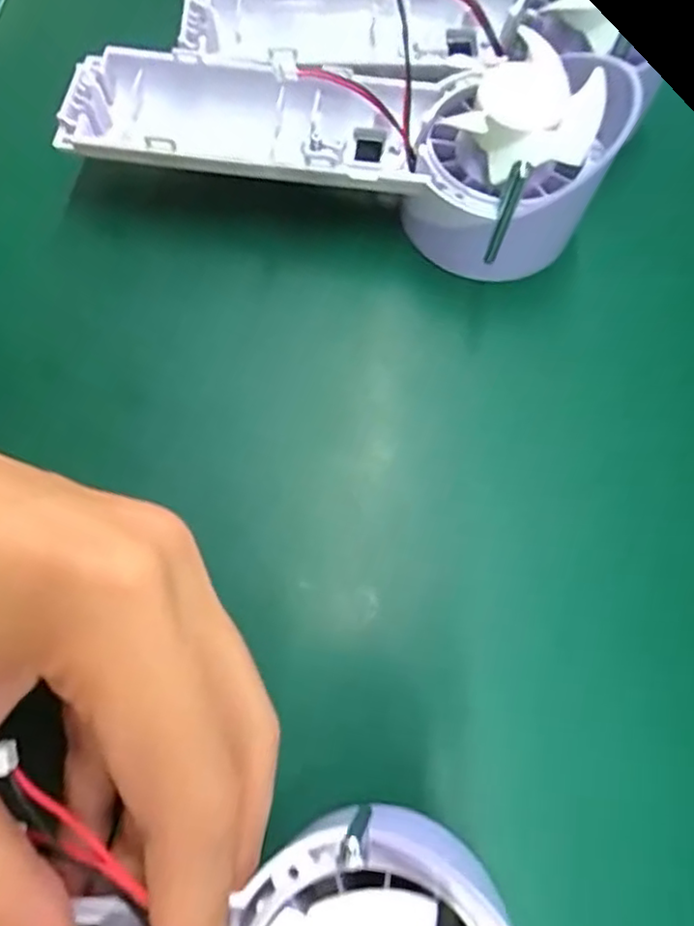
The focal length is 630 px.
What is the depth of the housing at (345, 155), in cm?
21.1
